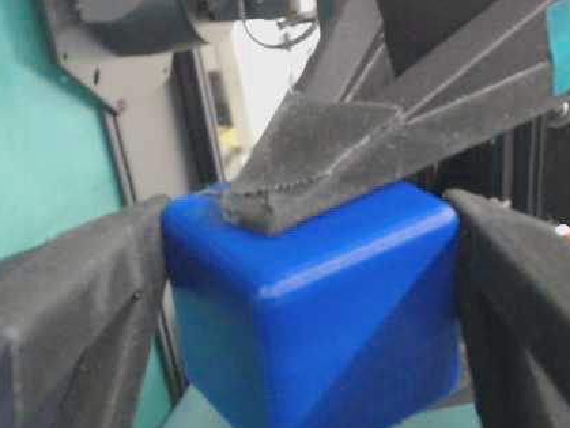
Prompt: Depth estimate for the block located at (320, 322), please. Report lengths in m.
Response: 0.140 m

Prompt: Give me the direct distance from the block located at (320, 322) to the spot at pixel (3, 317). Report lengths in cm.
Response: 5.7 cm

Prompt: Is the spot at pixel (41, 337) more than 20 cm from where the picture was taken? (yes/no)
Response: no

